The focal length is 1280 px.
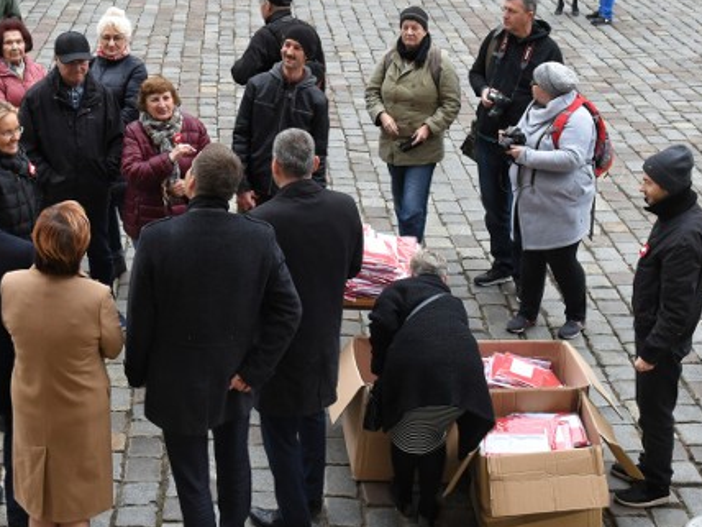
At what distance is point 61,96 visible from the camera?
7094 millimetres

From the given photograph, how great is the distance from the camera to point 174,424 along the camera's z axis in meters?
4.82

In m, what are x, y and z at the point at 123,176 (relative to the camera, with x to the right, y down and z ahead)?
(-1.26, -0.48, 7.07)

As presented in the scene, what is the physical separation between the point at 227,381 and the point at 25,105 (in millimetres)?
2952

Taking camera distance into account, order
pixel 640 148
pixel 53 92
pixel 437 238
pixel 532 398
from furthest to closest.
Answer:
pixel 640 148
pixel 437 238
pixel 53 92
pixel 532 398

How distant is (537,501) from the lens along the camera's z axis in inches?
213

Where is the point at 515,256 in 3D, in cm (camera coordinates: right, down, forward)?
(104, -4, 820)

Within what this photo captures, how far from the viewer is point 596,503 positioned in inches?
215

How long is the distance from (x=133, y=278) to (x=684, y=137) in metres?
7.76

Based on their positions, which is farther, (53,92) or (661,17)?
(661,17)

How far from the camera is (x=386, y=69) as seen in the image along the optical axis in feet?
26.1

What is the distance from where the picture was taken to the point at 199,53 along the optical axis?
13205 millimetres

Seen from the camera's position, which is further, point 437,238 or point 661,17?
point 661,17

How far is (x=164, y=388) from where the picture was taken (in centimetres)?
479

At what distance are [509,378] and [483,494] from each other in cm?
88

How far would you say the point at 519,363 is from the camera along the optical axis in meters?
6.35

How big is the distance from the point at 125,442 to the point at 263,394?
4.32 ft

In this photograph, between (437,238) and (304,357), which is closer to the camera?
(304,357)

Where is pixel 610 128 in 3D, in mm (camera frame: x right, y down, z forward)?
(2289, -1190, 11492)

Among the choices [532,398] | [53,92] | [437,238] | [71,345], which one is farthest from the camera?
[437,238]

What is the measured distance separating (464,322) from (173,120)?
230 cm

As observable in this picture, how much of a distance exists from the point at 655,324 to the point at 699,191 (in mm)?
4534

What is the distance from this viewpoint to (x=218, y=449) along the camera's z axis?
16.8 ft
